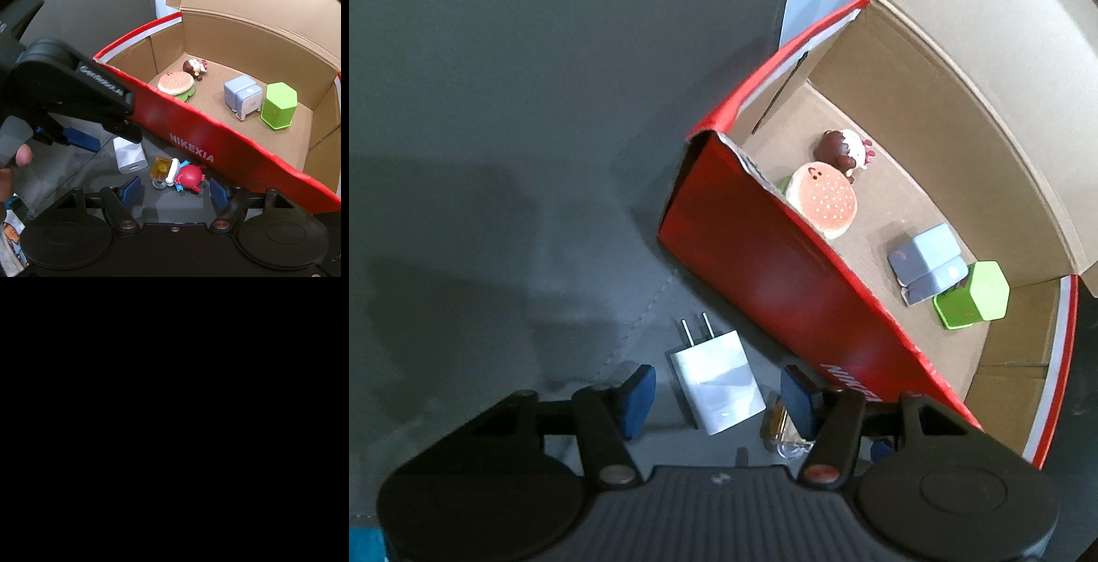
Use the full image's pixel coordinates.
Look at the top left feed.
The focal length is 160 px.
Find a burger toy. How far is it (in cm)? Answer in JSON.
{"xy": [176, 84], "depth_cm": 23.0}
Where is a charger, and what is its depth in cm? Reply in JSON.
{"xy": [130, 158], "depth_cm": 19.1}
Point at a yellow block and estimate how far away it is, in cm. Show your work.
Pixel: (160, 168)
Opposite edges: (156, 180), (163, 158)
Apparent size = sqrt((163 - 156)^2 + (180 - 158)^2) = 23 px
Actual size: about 2.7 cm
Depth = focal length * actual size / apparent size = 160 * 2.7 / 23 = 18.8 cm
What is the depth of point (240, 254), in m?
0.039
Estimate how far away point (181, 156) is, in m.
0.206
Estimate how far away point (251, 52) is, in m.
0.229
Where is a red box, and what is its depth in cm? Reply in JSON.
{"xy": [192, 136], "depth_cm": 14.9}
